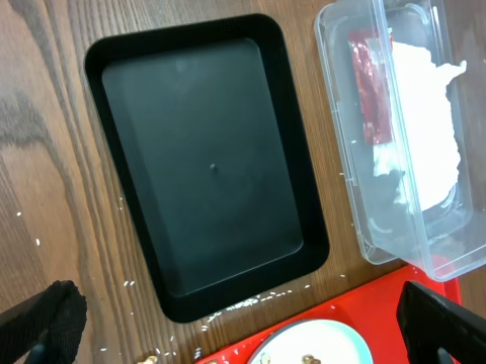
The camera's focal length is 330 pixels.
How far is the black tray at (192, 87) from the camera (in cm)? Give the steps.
Physical size ≈ 28.7 cm
Edge pixels: (175, 27), (259, 292)
Size in pixels = √((259 − 175)² + (292 − 27)²) = 278 px
Depth = focal length × physical size / size in pixels = 330 × 28.7 / 278 = 34.1 cm
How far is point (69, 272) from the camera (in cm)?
31.7
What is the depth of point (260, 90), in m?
0.364
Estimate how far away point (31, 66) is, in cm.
29.5
